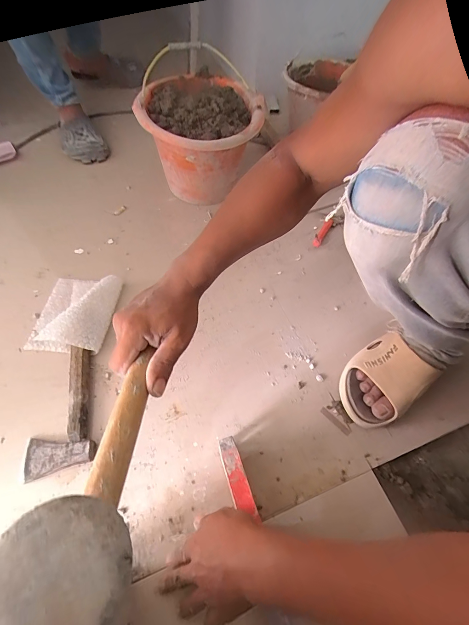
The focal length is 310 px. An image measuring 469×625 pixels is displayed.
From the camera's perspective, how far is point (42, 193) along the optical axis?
79.2cm

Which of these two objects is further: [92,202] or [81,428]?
[92,202]

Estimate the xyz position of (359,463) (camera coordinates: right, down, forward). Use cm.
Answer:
(18.8, 22.6, 46.4)

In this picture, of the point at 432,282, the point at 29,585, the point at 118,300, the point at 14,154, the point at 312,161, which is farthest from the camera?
the point at 14,154

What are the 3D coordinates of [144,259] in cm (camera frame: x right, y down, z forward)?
(-19.8, -11.6, 68.4)

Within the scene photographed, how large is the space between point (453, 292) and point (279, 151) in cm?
24.1

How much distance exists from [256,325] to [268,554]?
373 millimetres

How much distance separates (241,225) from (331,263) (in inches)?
15.23

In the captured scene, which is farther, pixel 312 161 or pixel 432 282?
pixel 312 161

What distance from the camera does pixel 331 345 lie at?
564 millimetres

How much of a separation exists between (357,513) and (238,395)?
0.231 m

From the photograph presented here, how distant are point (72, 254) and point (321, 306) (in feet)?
1.761

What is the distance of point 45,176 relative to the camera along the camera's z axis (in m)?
0.799

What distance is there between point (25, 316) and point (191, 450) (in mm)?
407

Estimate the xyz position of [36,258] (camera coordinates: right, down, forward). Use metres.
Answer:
(-0.414, -0.114, 0.647)

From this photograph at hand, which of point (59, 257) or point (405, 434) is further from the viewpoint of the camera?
point (59, 257)

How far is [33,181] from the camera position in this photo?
79.0cm

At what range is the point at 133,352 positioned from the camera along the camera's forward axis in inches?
11.86

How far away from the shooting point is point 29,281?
0.623m

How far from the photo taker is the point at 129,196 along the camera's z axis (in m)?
0.794

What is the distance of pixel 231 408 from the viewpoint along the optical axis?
0.504 meters

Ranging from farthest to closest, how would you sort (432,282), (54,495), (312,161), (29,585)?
(54,495) → (312,161) → (432,282) → (29,585)

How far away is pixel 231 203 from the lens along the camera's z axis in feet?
1.187
